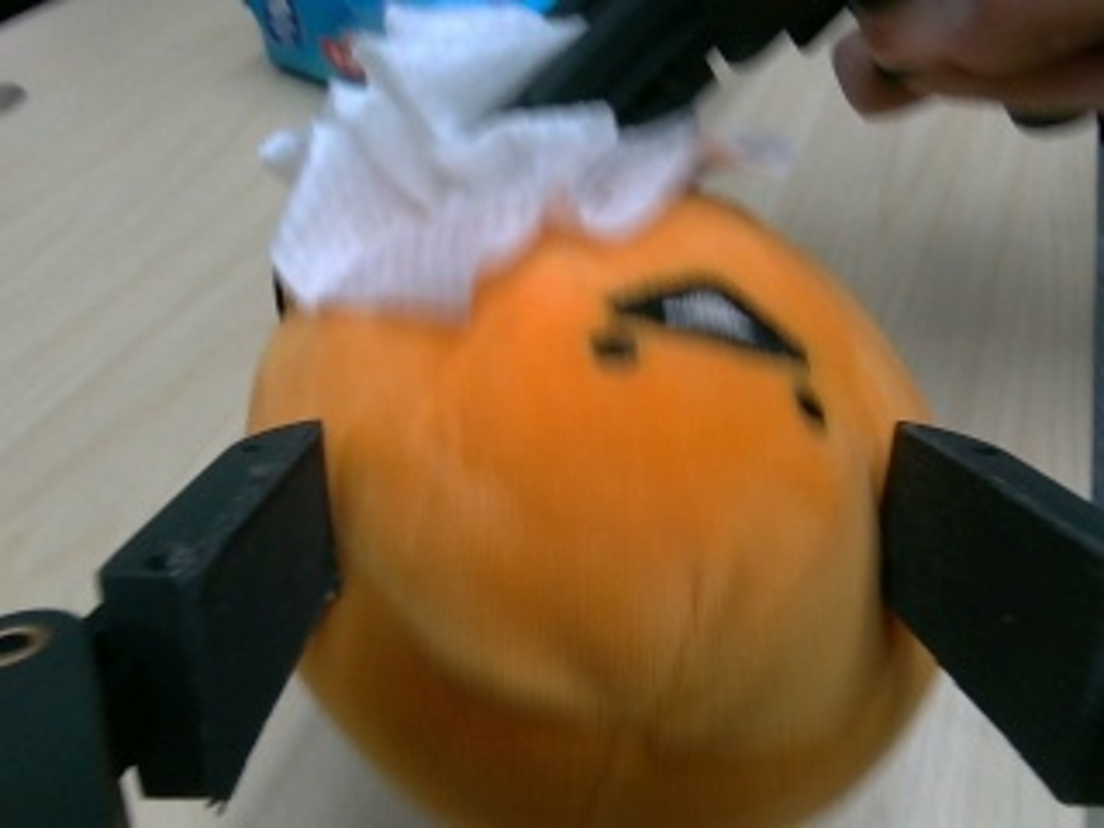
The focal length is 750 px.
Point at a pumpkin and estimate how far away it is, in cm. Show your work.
Pixel: (612, 650)
Edges: (344, 590), (881, 477)
Size in pixels = √((881 − 344)² + (590 − 477)²) = 549 px
Real size ≈ 6.9 cm
Distance from the camera = focal length × real size ÷ size in pixels = 750 × 6.9 ÷ 549 = 9.4 cm
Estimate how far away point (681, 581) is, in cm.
9.3
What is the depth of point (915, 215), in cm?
26.7
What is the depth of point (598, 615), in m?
0.091
